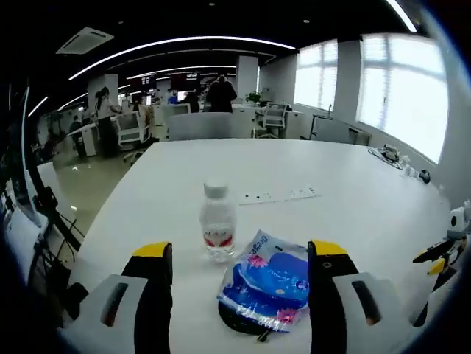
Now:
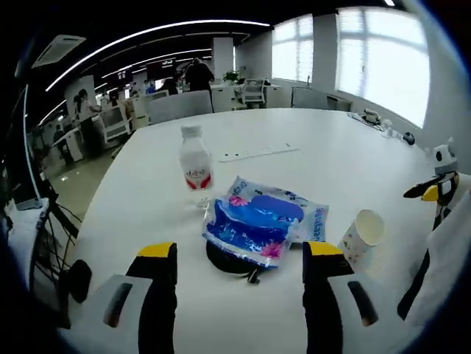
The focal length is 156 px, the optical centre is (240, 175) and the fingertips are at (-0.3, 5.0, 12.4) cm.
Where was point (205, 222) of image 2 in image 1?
[222, 286]
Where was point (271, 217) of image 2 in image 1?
[290, 284]
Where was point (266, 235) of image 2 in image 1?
[283, 303]
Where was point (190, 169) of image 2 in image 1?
[211, 230]
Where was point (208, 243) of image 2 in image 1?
[222, 303]
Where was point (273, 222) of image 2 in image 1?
[292, 292]
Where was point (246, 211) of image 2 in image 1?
[266, 275]
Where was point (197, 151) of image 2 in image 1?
[221, 213]
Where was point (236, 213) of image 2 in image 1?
[255, 279]
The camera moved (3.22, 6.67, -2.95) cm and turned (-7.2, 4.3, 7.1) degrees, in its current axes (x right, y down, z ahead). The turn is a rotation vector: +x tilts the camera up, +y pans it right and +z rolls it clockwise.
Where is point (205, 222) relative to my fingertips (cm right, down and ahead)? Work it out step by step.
In image 1: (222, 286)
Lens distortion: too large to triangulate
Estimated depth ≈ 23.0 cm
Right of the camera ≈ -5.4 cm
Down from the camera ≈ 7.4 cm
From the fingertips = (right, down, depth) − fingertips = (-5.4, 7.4, 23.0) − (-0.3, 5.0, 12.4) = (-5.1, 2.4, 10.6) cm
Between the fingers? no
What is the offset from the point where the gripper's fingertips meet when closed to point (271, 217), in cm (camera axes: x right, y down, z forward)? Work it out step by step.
In image 1: (290, 284)
Lens distortion: too large to triangulate
Estimated depth ≈ 25.9 cm
Right of the camera ≈ 5.5 cm
Down from the camera ≈ 7.4 cm
From the fingertips = (right, down, depth) − fingertips = (5.5, 7.4, 25.9) − (-0.3, 5.0, 12.4) = (5.8, 2.4, 13.5) cm
Between the fingers? no
